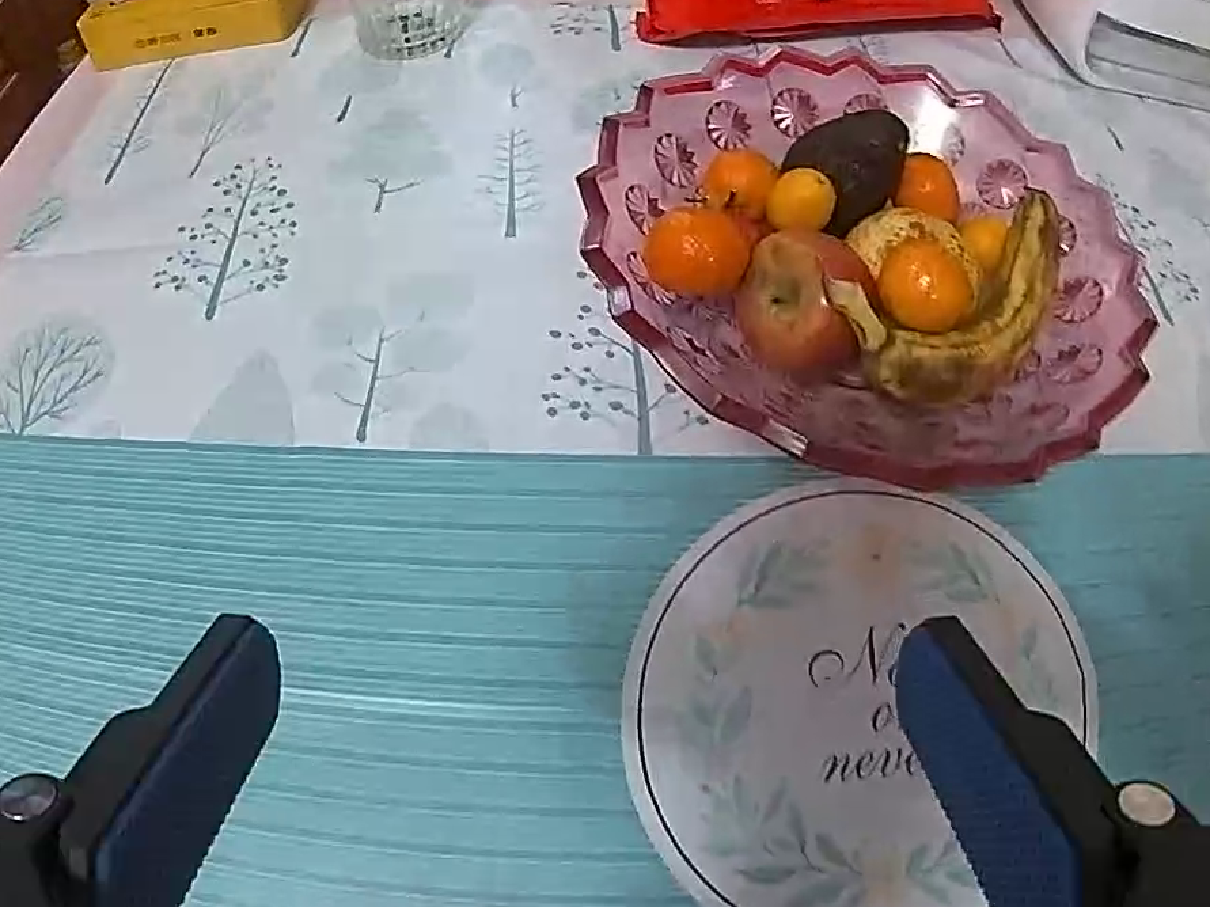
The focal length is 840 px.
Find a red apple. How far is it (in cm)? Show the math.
Pixel: (789, 322)
Endpoints: (785, 372), (819, 232)
Size in pixels = sqrt((819 - 785)^2 + (372 - 232)^2) = 144 px
Physical size: about 6.2 cm
Distance = focal length * physical size / size in pixels = 840 * 6.2 / 144 = 36.2 cm
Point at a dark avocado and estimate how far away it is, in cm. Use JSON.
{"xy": [857, 151], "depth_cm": 36.7}
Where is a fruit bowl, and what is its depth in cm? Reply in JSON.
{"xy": [1084, 371], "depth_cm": 32.5}
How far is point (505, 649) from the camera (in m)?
0.315
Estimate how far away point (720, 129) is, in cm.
42.1
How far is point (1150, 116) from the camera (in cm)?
52.1
